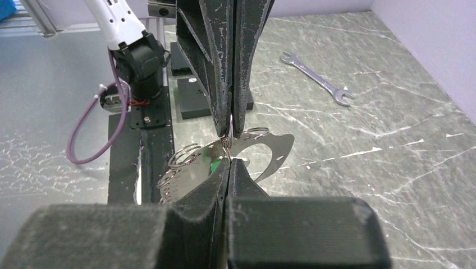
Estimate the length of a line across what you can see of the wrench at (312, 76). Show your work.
Physical size ≈ 19.6 cm
Edge pixels: (282, 55), (342, 97)
Apparent size = √((342 − 282)² + (97 − 55)²) = 73 px
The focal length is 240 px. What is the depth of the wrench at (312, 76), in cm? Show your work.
Distance from the camera = focal length × physical size ÷ apparent size = 240 × 19.6 ÷ 73 = 64.4 cm
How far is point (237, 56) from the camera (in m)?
0.12
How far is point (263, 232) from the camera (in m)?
0.03
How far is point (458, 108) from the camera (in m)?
0.61
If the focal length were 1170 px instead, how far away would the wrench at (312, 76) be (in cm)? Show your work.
Distance from the camera = focal length × physical size ÷ apparent size = 1170 × 19.6 ÷ 73 = 314.1 cm
